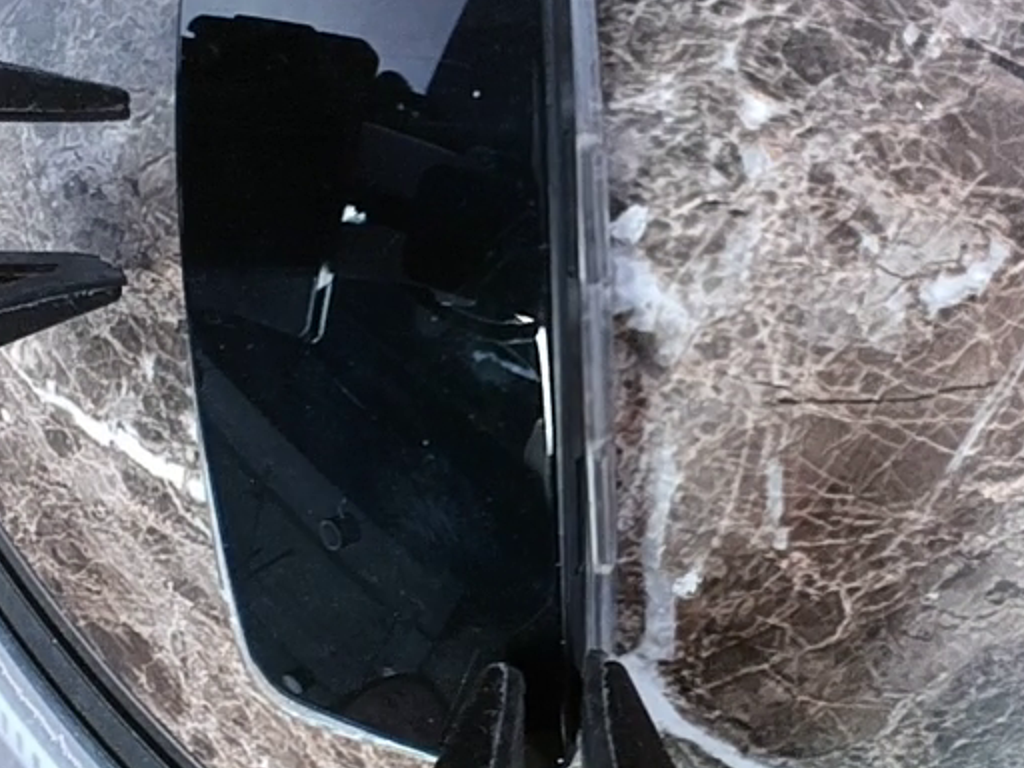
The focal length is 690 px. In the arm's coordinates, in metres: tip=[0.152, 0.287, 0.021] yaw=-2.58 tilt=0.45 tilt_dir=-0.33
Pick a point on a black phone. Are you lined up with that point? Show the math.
Black phone: at (395, 183)
Going straight down, the gripper lands at: (579, 646)
Offset right in the picture ~ -0.022 m
Offset up in the picture ~ 0.074 m
Picture right, in the arm's axes = (cos(yaw), sin(yaw)) = (cos(-2.58), sin(-2.58)) = (-0.846, -0.533)
Picture up, in the arm's axes = (-sin(yaw), cos(yaw)) = (0.533, -0.846)
Move = offset right * picture right + offset up * picture up = -0.022 * (-0.846, -0.533) + 0.074 * (0.533, -0.846) = (0.058, -0.051) m
Target = tip + move = (0.152, 0.287) + (0.058, -0.051) = (0.210, 0.236) m
Length of the move = sqrt(0.058**2 + (-0.051)**2) = 0.077 m
Lined up (within 0.02 m)? 0.077 >= 0.02, so no
